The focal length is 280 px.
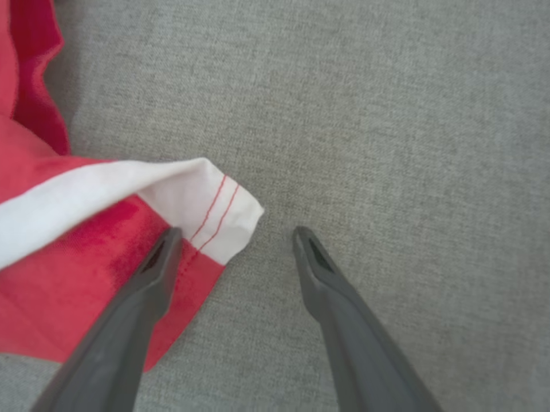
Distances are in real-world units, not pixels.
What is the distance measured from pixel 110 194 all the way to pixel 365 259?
83 millimetres

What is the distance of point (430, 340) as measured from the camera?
99 mm

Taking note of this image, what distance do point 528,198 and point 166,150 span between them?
0.131 m

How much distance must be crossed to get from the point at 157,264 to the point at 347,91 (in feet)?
0.297

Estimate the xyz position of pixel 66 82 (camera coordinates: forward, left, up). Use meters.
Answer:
(0.106, 0.087, 0.052)

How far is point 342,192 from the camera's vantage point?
10.2 centimetres

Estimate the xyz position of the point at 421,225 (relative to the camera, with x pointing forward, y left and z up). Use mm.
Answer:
(102, -50, -7)

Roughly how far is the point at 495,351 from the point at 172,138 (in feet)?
0.445

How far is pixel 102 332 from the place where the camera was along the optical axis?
6.0 cm

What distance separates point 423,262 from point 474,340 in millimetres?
31

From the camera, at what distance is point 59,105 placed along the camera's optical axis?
105mm

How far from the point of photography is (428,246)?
0.332 feet

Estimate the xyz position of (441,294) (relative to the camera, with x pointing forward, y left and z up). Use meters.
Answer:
(0.100, -0.056, -0.030)

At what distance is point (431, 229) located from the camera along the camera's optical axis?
10.2cm

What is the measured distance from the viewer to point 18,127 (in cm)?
7.7

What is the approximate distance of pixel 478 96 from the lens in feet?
0.357

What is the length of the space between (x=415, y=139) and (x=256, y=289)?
0.078m

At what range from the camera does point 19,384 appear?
98mm
